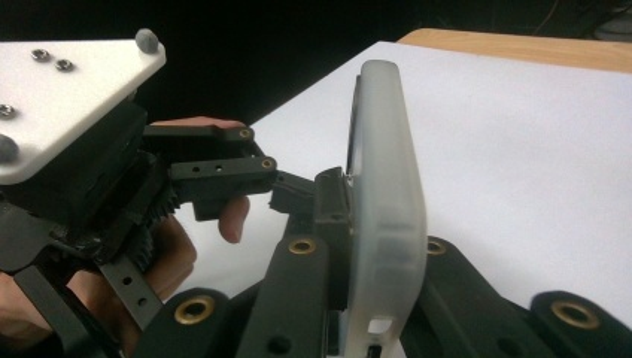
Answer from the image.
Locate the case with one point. (388, 202)
